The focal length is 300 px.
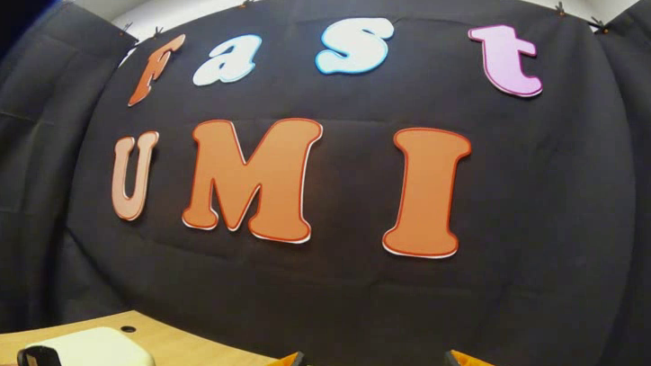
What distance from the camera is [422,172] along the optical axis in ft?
1.871

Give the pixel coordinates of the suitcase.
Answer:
(92, 353)

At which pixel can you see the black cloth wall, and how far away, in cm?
(559, 256), 46.3 cm

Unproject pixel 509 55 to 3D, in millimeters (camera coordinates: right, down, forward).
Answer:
(436, -399, 562)

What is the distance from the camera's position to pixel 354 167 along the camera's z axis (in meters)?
0.602

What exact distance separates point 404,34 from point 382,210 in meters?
0.517

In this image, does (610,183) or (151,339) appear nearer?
(610,183)

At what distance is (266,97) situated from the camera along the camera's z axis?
2.276ft

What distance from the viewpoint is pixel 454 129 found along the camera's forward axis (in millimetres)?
570

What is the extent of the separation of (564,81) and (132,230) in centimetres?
129.5

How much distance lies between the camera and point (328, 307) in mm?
586

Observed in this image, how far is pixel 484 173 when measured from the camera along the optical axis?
541 mm

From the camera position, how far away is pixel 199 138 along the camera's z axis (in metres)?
0.708

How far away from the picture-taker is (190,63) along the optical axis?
0.811 metres

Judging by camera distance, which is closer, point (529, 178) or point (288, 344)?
point (529, 178)

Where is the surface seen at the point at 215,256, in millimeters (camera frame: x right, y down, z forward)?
(-277, 192, 656)

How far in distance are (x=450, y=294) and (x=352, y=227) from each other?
26.5 centimetres

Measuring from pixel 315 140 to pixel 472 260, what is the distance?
1.455ft
